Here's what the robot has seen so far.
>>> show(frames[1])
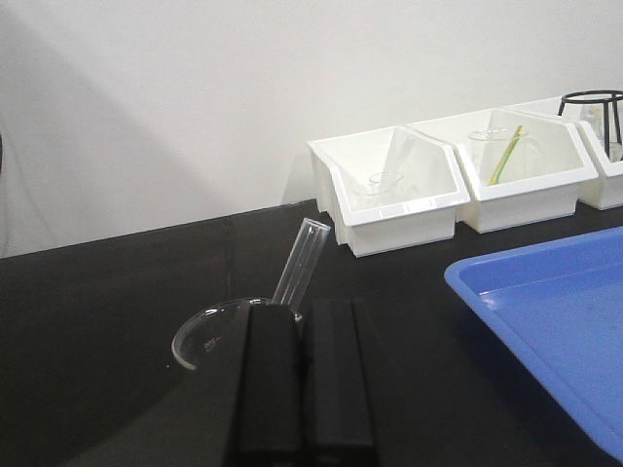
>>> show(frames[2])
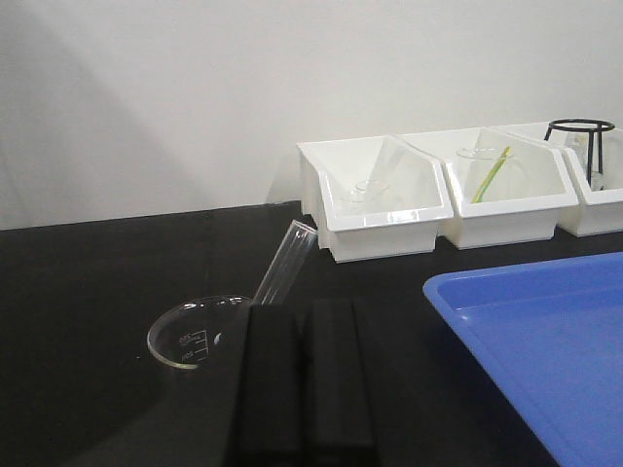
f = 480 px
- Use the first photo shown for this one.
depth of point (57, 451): 14.3 inches
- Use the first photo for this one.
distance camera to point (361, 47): 30.4 inches
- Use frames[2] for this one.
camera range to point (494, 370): 13.7 inches
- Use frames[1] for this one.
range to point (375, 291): 20.0 inches
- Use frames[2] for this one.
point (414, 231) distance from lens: 23.1 inches
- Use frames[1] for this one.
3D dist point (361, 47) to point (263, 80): 6.6 inches
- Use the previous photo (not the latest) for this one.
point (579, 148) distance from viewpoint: 23.2 inches
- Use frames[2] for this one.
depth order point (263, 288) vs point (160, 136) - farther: point (160, 136)
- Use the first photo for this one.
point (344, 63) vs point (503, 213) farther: point (344, 63)
